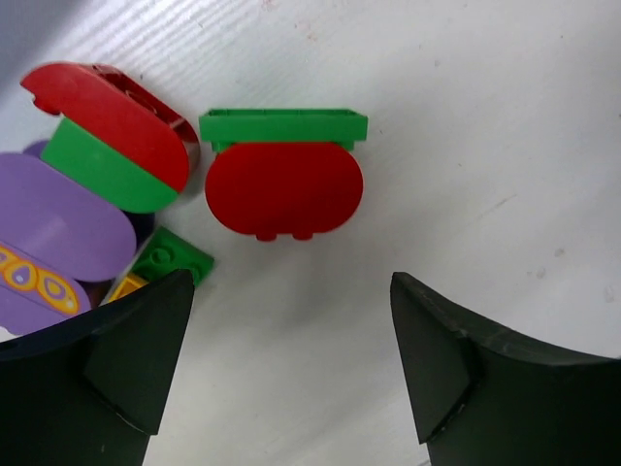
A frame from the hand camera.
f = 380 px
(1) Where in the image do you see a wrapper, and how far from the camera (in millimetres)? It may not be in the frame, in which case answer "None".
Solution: None
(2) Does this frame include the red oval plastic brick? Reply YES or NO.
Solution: YES.
